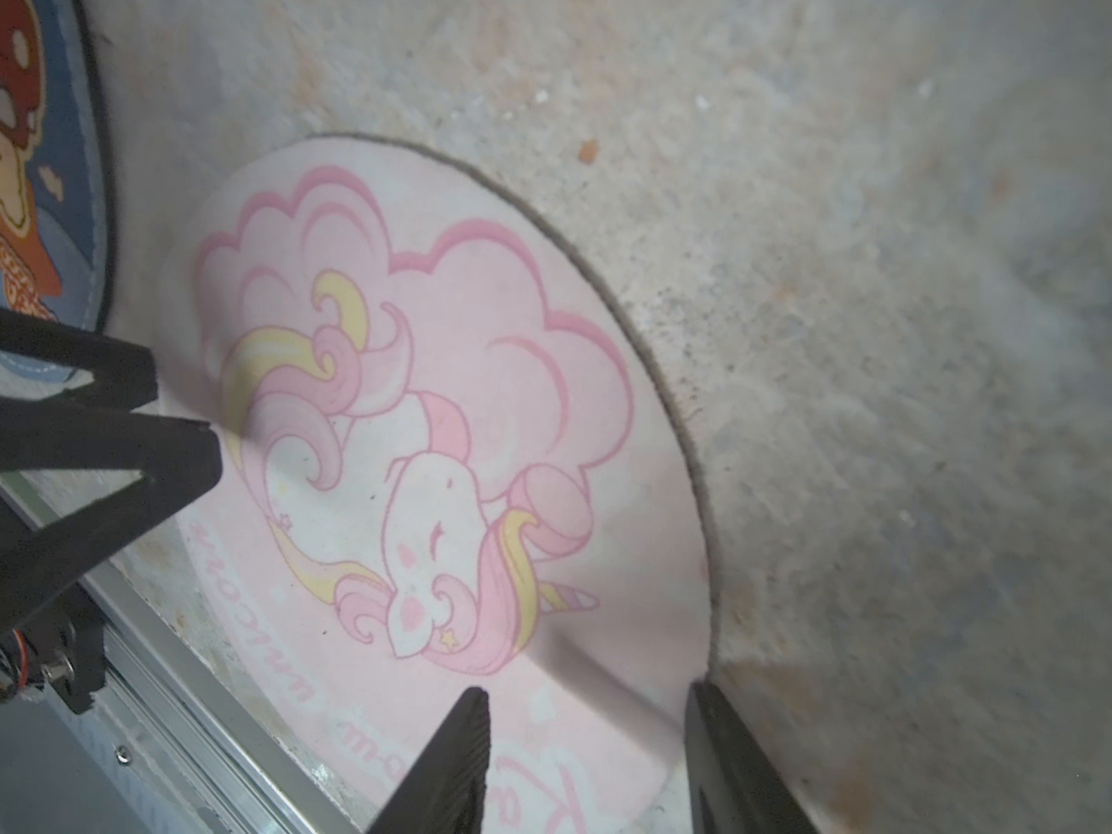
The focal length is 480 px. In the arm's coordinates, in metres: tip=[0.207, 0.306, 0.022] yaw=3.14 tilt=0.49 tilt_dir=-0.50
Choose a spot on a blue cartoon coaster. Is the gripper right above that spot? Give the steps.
Blue cartoon coaster: pixel (30, 243)
Spot straight below the gripper: (612, 666)
Gap right in the picture ~ -0.224 m
Gap up in the picture ~ 0.091 m
Picture right, in the arm's axes = (cos(yaw), sin(yaw)) = (cos(3.14), sin(3.14)) = (-1.000, 0.002)
Picture up, in the arm's axes = (-sin(yaw), cos(yaw)) = (-0.002, -1.000)
Move = gap right * picture right + gap up * picture up = -0.224 * (-1.000, 0.002) + 0.091 * (-0.002, -1.000) = (0.224, -0.091) m
Target = tip + move = (0.207, 0.306) + (0.224, -0.091) = (0.431, 0.215) m
Distance to move = sqrt(0.224**2 + (-0.091)**2) = 0.242 m
Lined up (within 0.02 m)? 0.242 >= 0.02, so no
